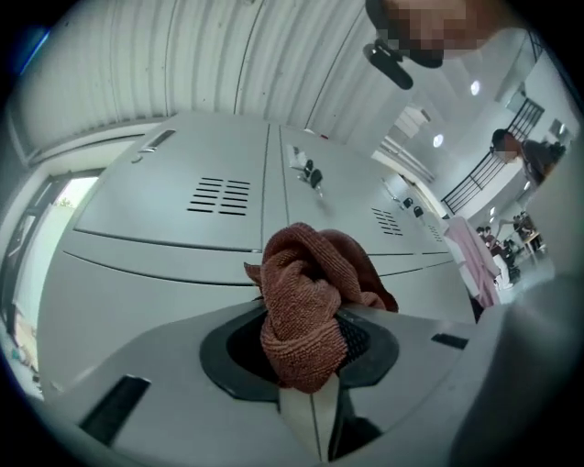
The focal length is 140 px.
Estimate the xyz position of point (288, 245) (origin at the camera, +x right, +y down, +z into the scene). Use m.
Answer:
(-0.003, 0.008, 0.096)

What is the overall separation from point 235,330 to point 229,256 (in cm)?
7.2

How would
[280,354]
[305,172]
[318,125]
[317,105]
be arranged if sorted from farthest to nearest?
[318,125], [317,105], [305,172], [280,354]

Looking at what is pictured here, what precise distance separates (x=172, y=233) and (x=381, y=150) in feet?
16.736

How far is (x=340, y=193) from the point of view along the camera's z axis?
0.788ft

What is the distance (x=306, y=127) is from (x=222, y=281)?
167.2cm

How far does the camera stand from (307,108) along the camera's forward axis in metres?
1.102

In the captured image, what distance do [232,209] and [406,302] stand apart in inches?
10.30

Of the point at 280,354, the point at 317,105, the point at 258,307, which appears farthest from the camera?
the point at 317,105

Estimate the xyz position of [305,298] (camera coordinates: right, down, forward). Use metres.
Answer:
(0.008, 0.040, 0.079)

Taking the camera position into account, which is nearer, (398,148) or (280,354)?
(280,354)

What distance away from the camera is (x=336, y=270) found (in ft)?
0.290

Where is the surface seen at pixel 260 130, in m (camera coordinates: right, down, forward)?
(-0.081, -0.264, 0.303)

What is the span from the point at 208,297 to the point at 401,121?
18.053 feet

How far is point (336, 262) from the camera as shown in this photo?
89mm

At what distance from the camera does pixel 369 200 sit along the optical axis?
26.6 cm

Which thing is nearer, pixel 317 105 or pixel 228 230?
pixel 228 230

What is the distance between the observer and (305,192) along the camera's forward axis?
208 mm

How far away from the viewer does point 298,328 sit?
0.238 feet

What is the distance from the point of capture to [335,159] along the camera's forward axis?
1.084 ft

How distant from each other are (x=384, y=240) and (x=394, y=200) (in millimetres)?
202

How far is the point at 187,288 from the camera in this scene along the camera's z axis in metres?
0.094

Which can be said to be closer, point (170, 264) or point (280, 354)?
point (280, 354)
